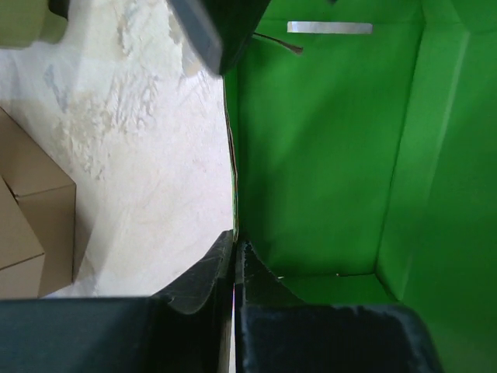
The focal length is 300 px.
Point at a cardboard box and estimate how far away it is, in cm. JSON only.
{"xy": [43, 192], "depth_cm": 33.7}
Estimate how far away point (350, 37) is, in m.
0.124
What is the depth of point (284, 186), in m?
0.143
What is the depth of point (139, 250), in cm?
31.4
